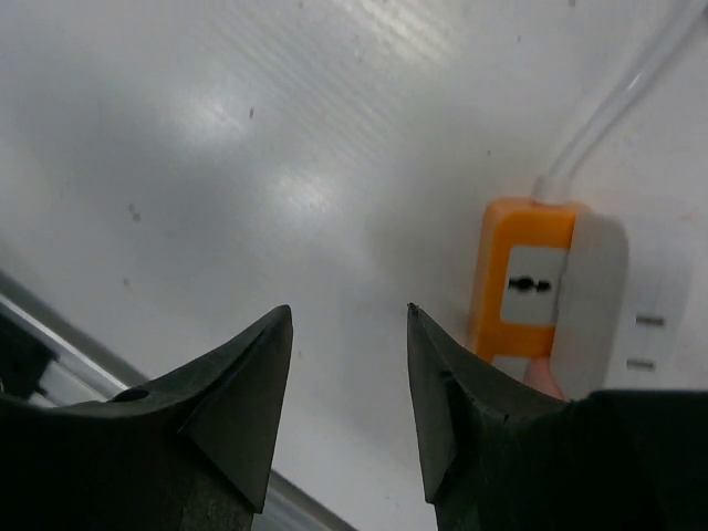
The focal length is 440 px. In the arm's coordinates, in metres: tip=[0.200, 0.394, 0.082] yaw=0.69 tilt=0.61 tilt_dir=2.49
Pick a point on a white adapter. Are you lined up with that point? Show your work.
White adapter: at (625, 287)
Where the gripper would land if it went straight down: (376, 262)
Error right in the image ≈ 0.080 m
Error up in the image ≈ 0.020 m (as if seen from straight overhead; perspective puts the point's pixel below the landing spot)
Image right, in the arm's axes = (cos(yaw), sin(yaw)) = (cos(0.69), sin(0.69)) = (0.771, 0.637)
Image up, in the arm's axes = (-sin(yaw), cos(yaw)) = (-0.637, 0.771)
Move = error right · image right + error up · image up = 0.080 · (0.771, 0.637) + 0.020 · (-0.637, 0.771) = (0.049, 0.066) m
New position = tip + move = (0.200, 0.394) + (0.049, 0.066) = (0.249, 0.460) m
Length of the move = √(0.049² + 0.066²) = 0.082 m
Lined up (within 0.02 m)? 0.082 ≥ 0.02, so no
